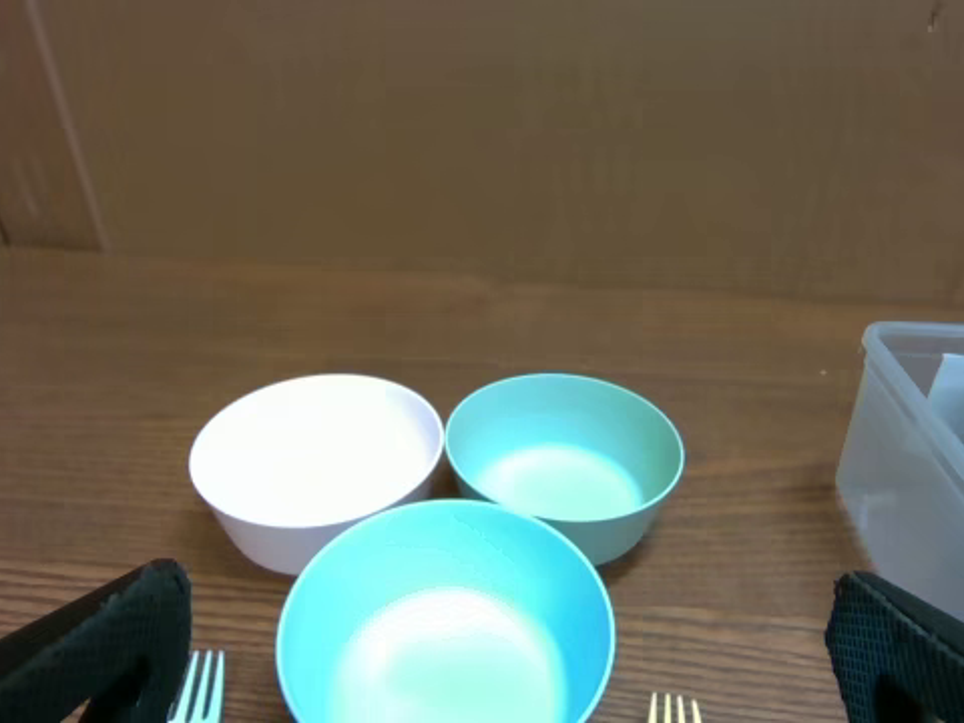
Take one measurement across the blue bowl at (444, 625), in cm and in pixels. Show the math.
Physical size ≈ 11.9 cm
Edge pixels: (284, 611), (611, 611)
Size in the image = 611 − 284 = 327 px
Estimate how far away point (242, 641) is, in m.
0.28
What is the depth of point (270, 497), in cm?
34.0
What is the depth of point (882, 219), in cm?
57.1
